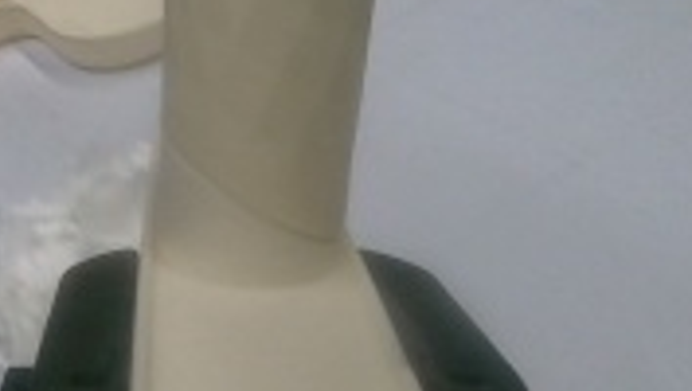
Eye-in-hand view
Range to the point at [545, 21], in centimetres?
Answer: 40.6 cm.
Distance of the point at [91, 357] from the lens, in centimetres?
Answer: 8.2 cm.
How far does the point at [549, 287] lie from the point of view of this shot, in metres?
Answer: 0.284 m.
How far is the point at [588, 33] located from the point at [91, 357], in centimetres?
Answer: 34.9 cm.
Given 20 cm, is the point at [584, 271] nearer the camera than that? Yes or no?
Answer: No.
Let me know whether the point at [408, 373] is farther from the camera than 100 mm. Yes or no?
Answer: No.
